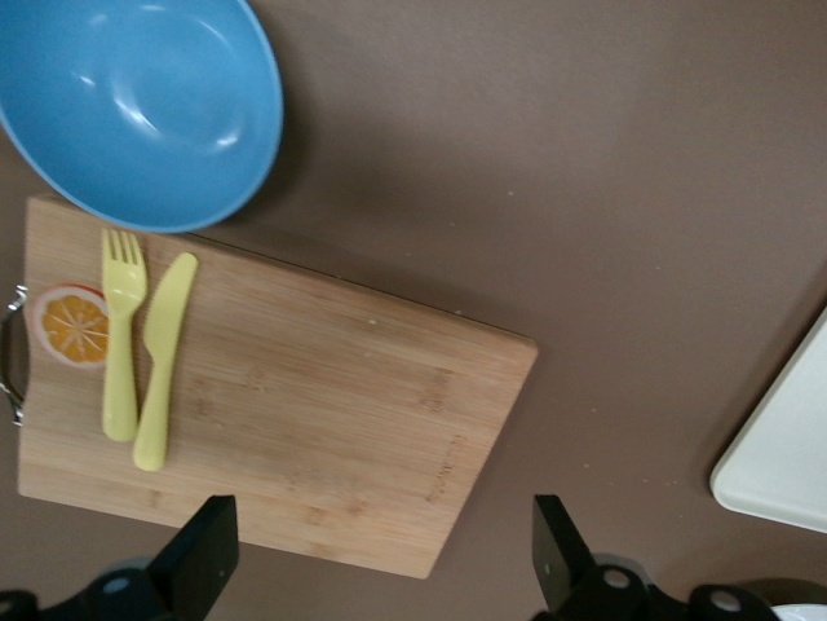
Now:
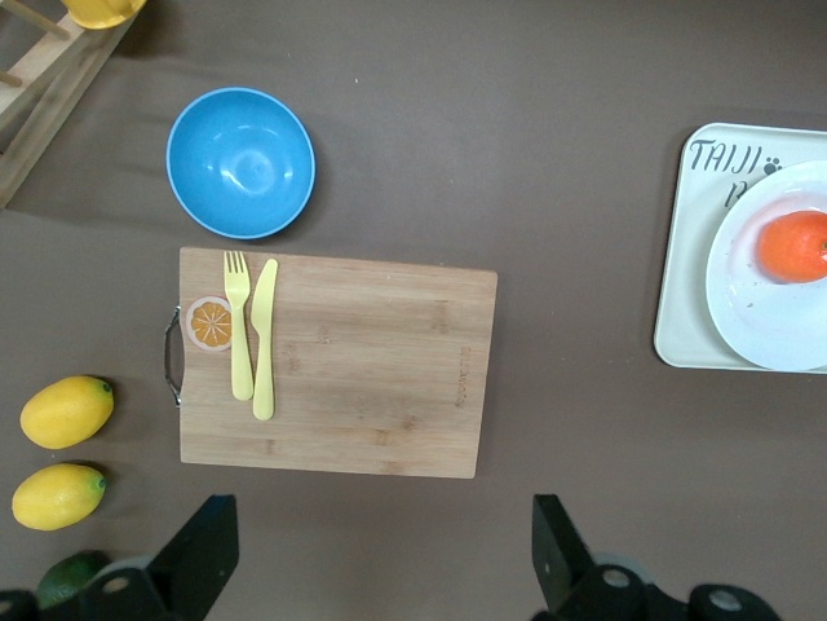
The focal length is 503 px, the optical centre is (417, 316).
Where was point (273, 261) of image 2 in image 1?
[190, 258]
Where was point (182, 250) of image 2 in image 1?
[33, 202]
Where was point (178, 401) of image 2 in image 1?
[19, 417]
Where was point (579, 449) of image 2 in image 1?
hidden
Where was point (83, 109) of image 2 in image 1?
out of view
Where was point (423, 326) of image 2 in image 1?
[407, 397]
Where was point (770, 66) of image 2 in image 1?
out of view
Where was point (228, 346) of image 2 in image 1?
[101, 365]
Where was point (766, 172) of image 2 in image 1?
out of view
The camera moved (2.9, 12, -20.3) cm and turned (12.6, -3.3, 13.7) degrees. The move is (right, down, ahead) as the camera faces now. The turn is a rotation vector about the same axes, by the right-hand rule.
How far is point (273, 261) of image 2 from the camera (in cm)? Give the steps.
Match in image 1: (190, 258)
Lens distortion: small
Corrected for the turn = (190, 258) rotated by (-12.6, 3.3, -13.7) degrees = (228, 420)
Disparity in y = 420 - 261 = 159 px
Pixels from centre = 420 - 316 = 104 px
Depth = (focal length · move down - pixels from centre · move ahead) / disparity = (503 · 12 - 104 · (-20.3)) / 159 = (6036 - (-2111.2)) / 159 = 8147.2 / 159 = 51.2 cm
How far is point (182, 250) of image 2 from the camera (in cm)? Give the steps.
Match in image 1: (33, 202)
Lens distortion: small
Corrected for the turn = (33, 202) rotated by (-12.6, 3.3, -13.7) degrees = (76, 402)
Disparity in y = 402 - 250 = 152 px
Pixels from centre = 402 - 316 = 86 px
Depth = (focal length · move down - pixels from centre · move ahead) / disparity = (503 · 12 - 86 · (-20.3)) / 152 = (6036 - (-1745.8)) / 152 = 7781.8 / 152 = 51.2 cm
